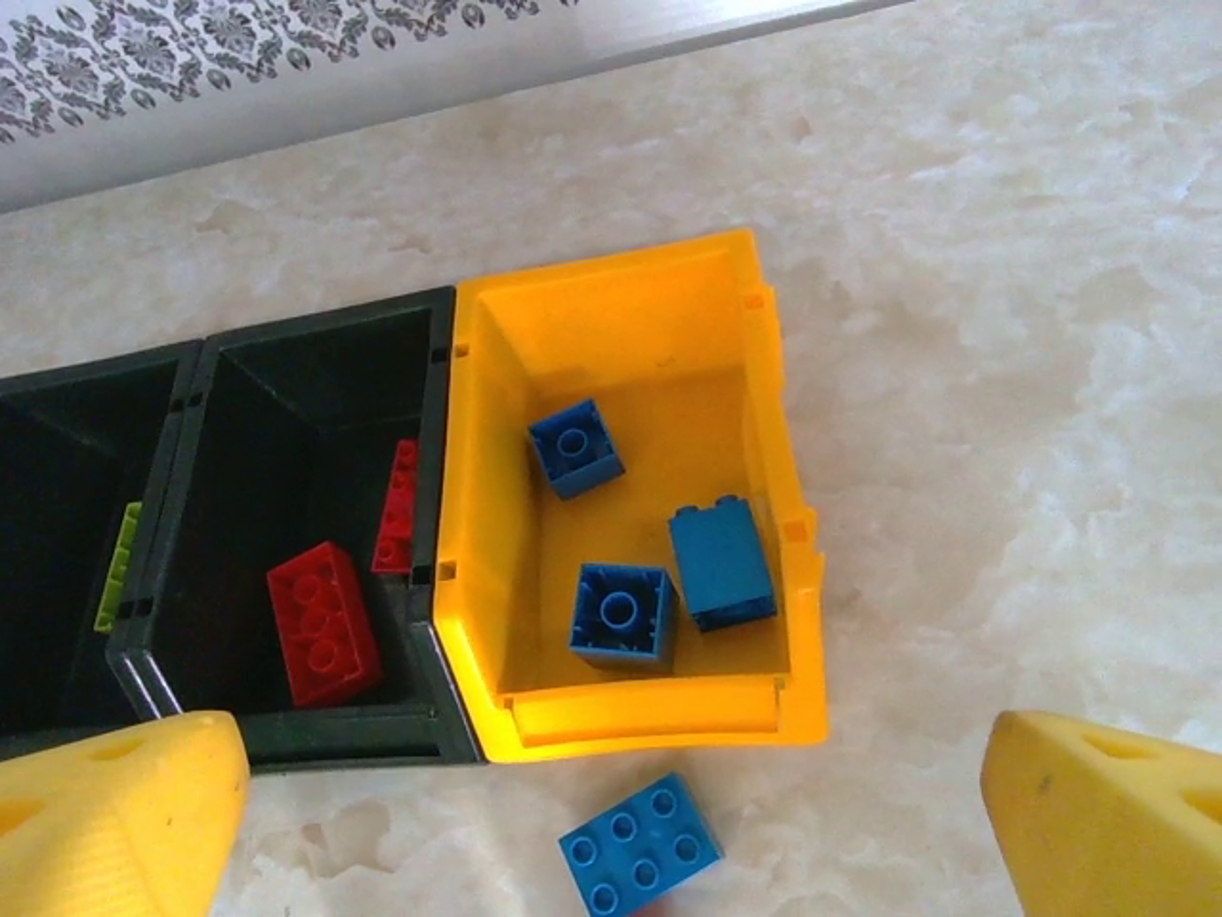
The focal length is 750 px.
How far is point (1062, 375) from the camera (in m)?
0.309
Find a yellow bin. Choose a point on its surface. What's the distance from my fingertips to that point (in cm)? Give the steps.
Where the fingertips would meet: at (616, 750), depth ~ 9.3 cm
Yellow bin: at (650, 717), depth ~ 25.4 cm
Forward = object depth - fingertip depth = 25.4 - 9.3 = 16.1 cm
Right of the fingertips ~ 1.2 cm
Down from the fingertips ~ 4.9 cm
Total distance = sqrt(forward**2 + right**2 + down**2) = sqrt(16.1**2 + 1.2**2 + 4.9**2) = 16.9 cm
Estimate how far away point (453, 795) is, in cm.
29.7
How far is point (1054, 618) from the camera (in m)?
0.272
